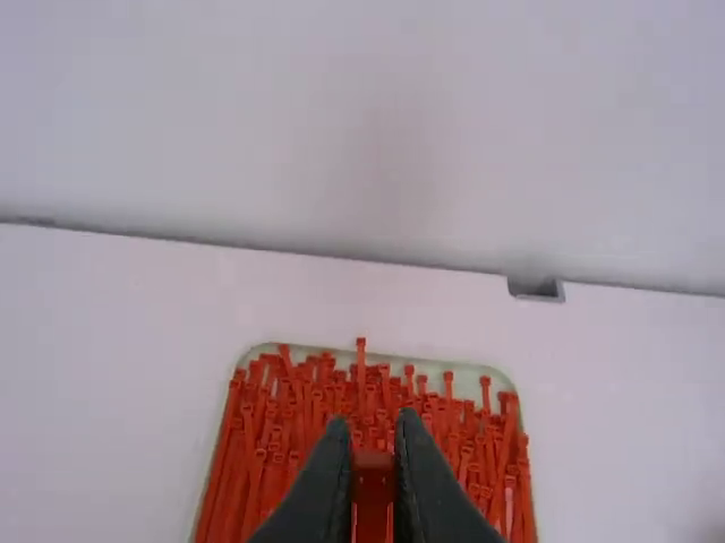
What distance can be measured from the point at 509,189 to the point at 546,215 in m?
0.057

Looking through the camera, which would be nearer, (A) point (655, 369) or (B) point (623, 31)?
(B) point (623, 31)

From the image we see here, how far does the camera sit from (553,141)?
1.294 feet

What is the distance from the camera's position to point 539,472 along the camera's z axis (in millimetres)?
380

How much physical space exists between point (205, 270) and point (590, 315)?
42.3cm

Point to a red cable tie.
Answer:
[369, 498]

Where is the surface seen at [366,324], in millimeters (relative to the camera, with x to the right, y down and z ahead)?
(-6, 49, 451)

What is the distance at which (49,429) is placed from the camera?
1.162ft

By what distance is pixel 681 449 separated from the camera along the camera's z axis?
0.406 meters

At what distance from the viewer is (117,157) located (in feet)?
1.406

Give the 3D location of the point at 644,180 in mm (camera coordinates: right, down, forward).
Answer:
(262, -92, 423)

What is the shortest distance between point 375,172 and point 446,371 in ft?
0.663

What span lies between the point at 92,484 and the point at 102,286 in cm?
19.1

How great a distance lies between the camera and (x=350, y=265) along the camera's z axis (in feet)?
1.622

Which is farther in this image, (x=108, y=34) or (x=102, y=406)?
(x=102, y=406)

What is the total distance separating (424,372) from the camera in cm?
41.9

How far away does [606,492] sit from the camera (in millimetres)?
376
